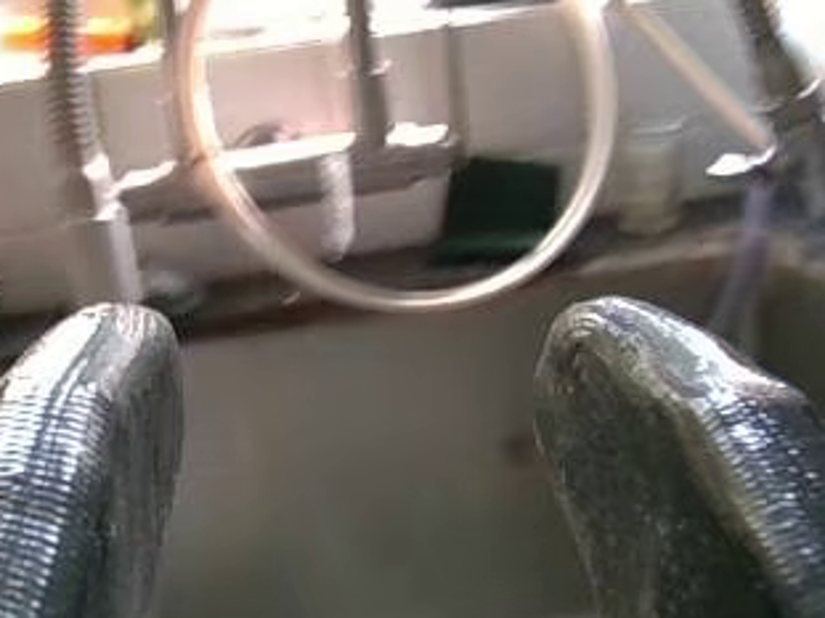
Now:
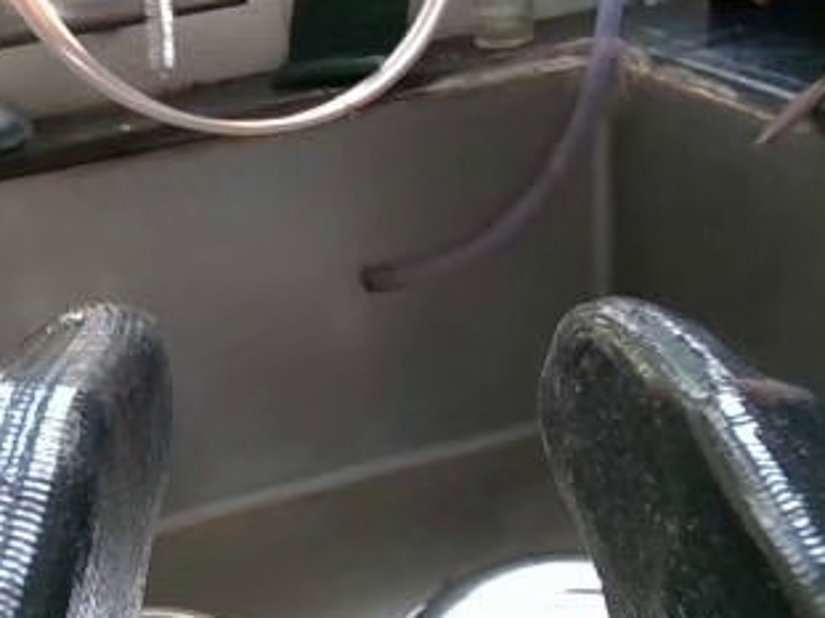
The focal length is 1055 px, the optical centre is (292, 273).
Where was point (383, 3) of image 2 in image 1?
[536, 187]
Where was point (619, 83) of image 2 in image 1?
[766, 273]
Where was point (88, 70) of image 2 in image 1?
[264, 243]
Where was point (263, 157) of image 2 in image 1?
[420, 331]
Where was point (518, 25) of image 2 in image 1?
[664, 211]
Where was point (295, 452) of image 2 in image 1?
[435, 617]
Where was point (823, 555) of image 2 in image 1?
on the gripper
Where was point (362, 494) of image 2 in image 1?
out of view
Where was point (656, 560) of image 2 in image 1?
on the gripper
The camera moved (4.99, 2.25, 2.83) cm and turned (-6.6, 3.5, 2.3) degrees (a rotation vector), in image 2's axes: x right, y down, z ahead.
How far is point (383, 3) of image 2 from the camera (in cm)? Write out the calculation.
Match in image 1: (536, 187)
Lens distortion: small
Without the rotation = (536, 187) rotated by (6.6, -3.5, -2.3) degrees = (466, 56)
Disparity in x = 466 − 383 = 83 px
Pixels from centre = 466 − 292 = 174 px
Depth = (focal length × move right − pixels from centre × move ahead) / disparity = (1055 × 4.99 − 174 × 2.83) / 83 = (5264.45 − 492.42) / 83 = 4772.03 / 83 = 57.5 cm
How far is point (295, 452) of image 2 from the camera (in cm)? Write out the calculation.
Match in image 1: (435, 617)
Lens distortion: small
Without the rotation = (435, 617) rotated by (6.6, -3.5, -2.3) degrees = (377, 481)
Disparity in x = 377 − 295 = 82 px
Pixels from centre = 377 − 292 = 85 px
Depth = (focal length × move right − pixels from centre × move ahead) / disparity = (1055 × 4.99 − 85 × 2.83) / 82 = (5264.45 − 240.55) / 82 = 5023.9 / 82 = 61.3 cm
